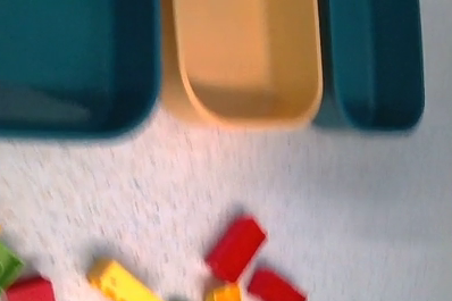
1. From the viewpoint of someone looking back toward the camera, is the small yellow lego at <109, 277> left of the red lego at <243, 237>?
no
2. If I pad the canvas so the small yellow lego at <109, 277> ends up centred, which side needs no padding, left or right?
right
